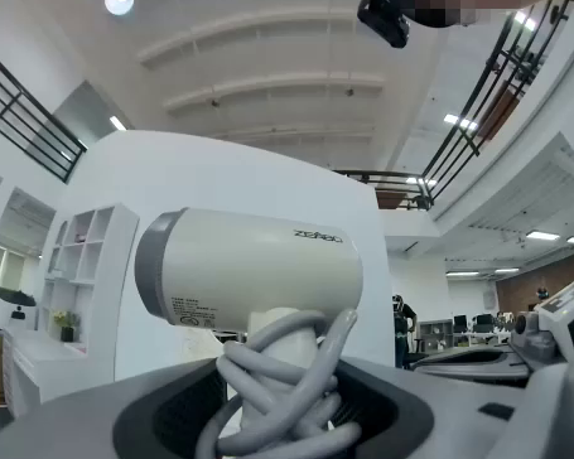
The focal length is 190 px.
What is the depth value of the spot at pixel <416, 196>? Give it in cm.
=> around 355.5 centimeters
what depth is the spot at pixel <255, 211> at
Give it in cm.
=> around 133.6 centimeters
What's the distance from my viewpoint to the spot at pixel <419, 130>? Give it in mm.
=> around 4886 millimeters
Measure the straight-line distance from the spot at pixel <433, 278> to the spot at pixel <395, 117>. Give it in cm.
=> around 409.5 centimeters
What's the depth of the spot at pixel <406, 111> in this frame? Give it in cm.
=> around 397.3 centimeters
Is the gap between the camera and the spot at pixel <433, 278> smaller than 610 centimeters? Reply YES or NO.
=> YES
